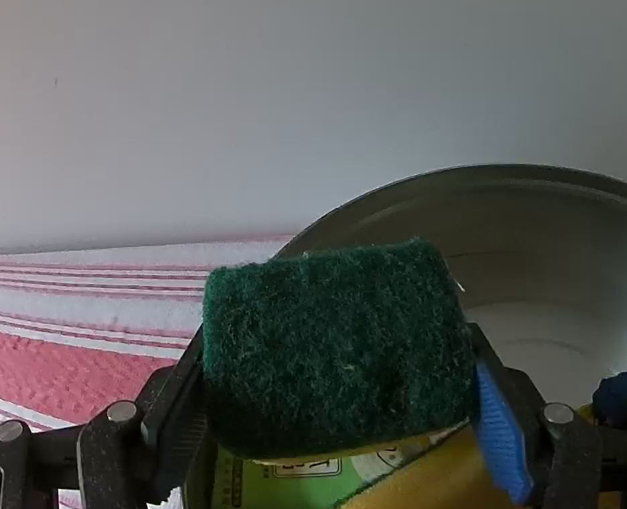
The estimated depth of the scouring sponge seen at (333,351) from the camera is 9 cm.
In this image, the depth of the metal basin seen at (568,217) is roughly 18 cm.
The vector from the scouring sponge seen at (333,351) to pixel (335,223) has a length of 9 cm.
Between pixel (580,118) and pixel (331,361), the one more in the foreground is pixel (331,361).
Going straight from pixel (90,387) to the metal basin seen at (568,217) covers 27 cm.
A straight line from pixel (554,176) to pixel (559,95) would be 6 cm long.
